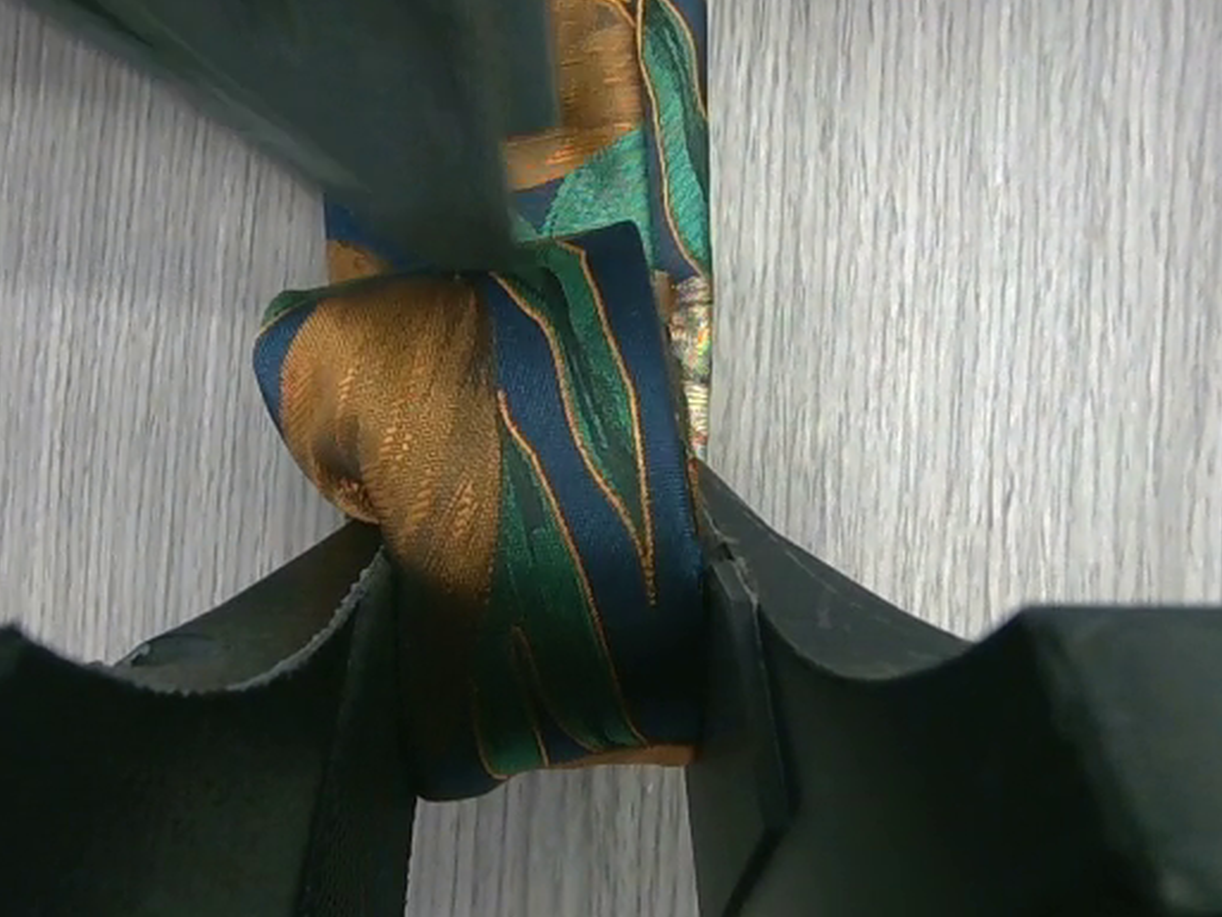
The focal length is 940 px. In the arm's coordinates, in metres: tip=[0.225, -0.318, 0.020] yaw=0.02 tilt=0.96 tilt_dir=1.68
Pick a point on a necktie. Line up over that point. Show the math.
Necktie: pixel (506, 415)
Spot straight below the gripper: (564, 474)
Gap right in the image ≈ -0.002 m
Gap up in the image ≈ 0.009 m
Image right, in the arm's axes = (cos(yaw), sin(yaw)) = (cos(0.02), sin(0.02)) = (1.000, 0.020)
Image up, in the arm's axes = (-sin(yaw), cos(yaw)) = (-0.020, 1.000)
Move = gap right × image right + gap up × image up = -0.002 × (1.000, 0.020) + 0.009 × (-0.020, 1.000) = (-0.002, 0.009) m
New position = tip + move = (0.225, -0.318) + (-0.002, 0.009) = (0.223, -0.309) m
Length of the move = √((-0.002)² + 0.009²) = 0.009 m
Lined up already (within 0.02 m)? 0.009 < 0.02, so yes
